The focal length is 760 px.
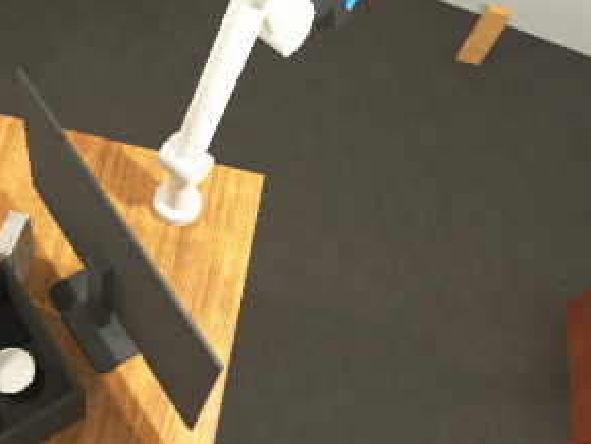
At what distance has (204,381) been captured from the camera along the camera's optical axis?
1.146m

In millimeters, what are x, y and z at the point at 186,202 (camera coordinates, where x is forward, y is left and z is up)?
(1622, 235, 42)

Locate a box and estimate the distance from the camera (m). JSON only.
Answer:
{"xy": [15, 243], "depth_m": 1.365}

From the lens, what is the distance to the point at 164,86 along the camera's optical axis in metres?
2.862

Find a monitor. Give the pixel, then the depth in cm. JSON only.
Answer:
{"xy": [113, 273], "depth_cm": 129.7}

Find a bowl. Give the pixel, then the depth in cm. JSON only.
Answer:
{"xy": [11, 371], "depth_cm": 141.1}

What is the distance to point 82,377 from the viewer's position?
144.8cm

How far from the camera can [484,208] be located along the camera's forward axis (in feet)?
9.569

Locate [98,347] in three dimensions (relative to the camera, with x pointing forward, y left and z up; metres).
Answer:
(1.476, 0.393, -0.252)

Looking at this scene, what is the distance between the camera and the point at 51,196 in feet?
4.698

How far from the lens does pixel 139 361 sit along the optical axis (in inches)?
58.79

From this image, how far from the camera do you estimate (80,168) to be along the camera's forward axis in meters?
1.172

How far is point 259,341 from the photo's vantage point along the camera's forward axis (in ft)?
8.067
